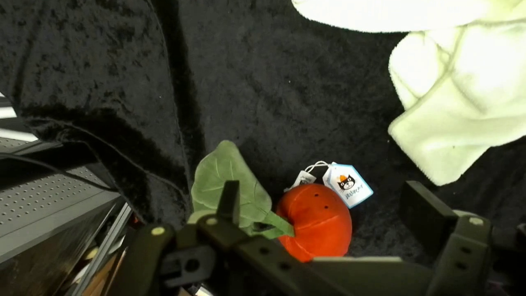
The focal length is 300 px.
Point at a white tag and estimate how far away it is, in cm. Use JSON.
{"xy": [348, 185], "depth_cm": 33.4}
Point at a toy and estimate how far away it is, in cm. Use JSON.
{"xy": [325, 222], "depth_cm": 27.9}
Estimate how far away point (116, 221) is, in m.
1.365
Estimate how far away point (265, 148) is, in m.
0.350
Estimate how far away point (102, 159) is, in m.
0.358
